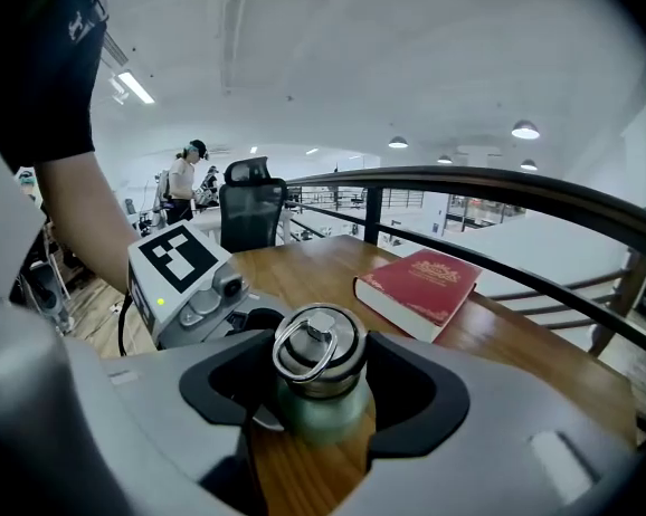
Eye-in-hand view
Camera-wise, the spot at (396, 196) or the spot at (328, 296), which is closer?
the spot at (328, 296)
distance from camera to the spot at (454, 322) in m?
0.243 m
Estimate depth: the spot at (227, 134). [m]
3.189 m
